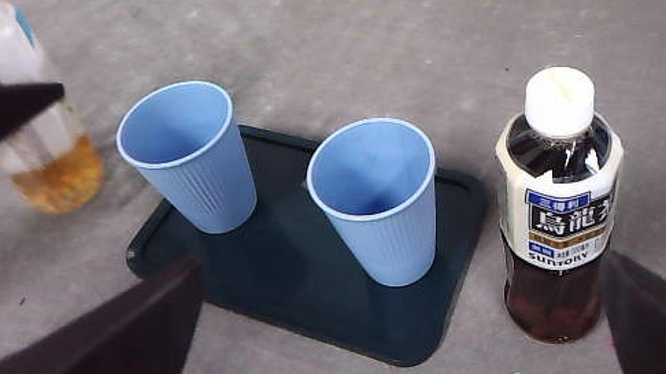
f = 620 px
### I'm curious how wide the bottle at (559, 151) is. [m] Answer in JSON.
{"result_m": 0.057}

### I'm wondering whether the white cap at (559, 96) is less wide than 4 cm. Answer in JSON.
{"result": true}

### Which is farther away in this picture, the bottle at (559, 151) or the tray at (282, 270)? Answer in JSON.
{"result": "tray"}

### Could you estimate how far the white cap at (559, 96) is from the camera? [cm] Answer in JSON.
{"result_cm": 27.8}

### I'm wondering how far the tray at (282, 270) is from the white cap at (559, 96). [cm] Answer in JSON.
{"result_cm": 28.0}

